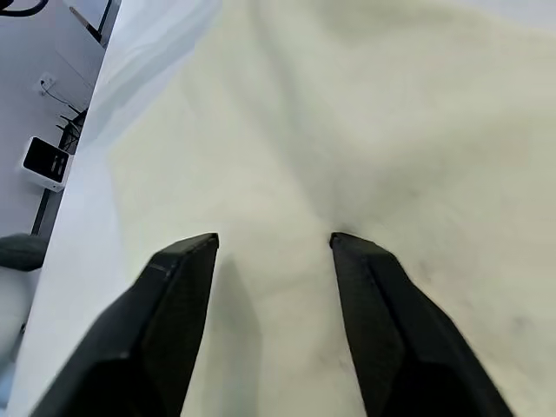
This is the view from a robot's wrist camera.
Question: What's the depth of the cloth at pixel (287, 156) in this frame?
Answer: That's 0.115 meters.

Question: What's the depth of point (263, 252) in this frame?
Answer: That's 0.105 meters.

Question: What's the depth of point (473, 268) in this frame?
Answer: That's 0.073 meters.

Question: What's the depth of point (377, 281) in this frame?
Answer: That's 0.064 meters.

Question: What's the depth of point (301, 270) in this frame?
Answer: That's 0.096 meters.

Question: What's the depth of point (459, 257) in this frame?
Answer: That's 0.075 meters.

